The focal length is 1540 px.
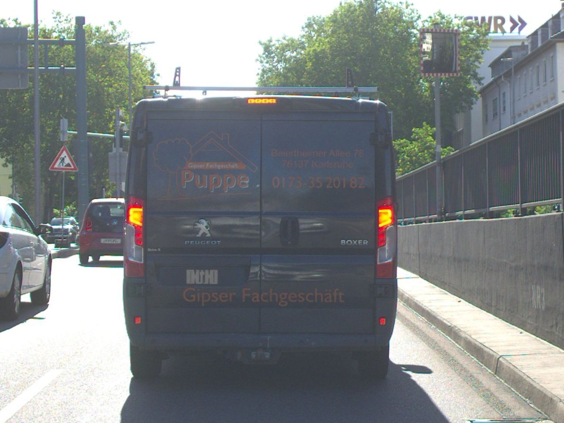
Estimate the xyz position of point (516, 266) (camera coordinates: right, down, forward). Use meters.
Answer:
(2.38, 0.55, 15.62)

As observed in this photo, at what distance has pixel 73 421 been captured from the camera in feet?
32.9

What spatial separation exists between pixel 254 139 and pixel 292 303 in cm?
119

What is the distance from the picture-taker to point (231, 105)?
10962mm

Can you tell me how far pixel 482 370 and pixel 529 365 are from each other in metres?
1.02

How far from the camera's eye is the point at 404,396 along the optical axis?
1129cm

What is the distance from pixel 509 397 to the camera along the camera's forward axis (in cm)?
1126

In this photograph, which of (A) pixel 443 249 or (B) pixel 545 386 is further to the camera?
(A) pixel 443 249

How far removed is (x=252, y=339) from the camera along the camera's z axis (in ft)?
36.3

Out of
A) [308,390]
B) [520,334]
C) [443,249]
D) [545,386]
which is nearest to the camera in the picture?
[545,386]

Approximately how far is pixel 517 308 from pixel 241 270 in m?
5.40

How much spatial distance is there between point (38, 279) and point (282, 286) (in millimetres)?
7560

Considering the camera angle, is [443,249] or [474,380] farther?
[443,249]

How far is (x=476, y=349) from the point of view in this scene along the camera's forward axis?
564 inches

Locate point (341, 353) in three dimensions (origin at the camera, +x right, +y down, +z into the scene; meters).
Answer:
(0.43, 1.00, 10.96)

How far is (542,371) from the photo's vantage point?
11.5m

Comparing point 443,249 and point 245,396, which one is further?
point 443,249

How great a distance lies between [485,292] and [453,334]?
200 centimetres

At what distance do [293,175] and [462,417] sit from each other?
2.12m

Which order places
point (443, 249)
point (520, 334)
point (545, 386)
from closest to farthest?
point (545, 386) → point (520, 334) → point (443, 249)

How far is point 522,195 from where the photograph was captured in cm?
1732

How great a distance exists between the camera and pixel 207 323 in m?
11.0

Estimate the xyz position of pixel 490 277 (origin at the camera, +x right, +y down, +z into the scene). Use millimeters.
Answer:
(2384, 753, 17562)
